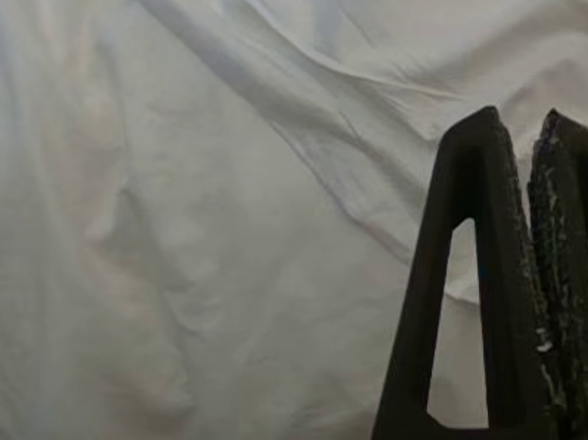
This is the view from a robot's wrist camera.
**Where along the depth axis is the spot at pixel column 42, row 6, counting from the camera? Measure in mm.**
Approx. 449 mm.

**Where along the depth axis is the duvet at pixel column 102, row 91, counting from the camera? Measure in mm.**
Approx. 433 mm.

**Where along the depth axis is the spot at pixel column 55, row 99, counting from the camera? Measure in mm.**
Approx. 437 mm.

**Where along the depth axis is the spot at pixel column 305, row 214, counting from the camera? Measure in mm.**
Approx. 405 mm.

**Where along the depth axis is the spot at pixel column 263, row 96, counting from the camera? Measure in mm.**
Approx. 404 mm.

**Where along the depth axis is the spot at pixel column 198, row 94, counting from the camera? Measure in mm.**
Approx. 420 mm.

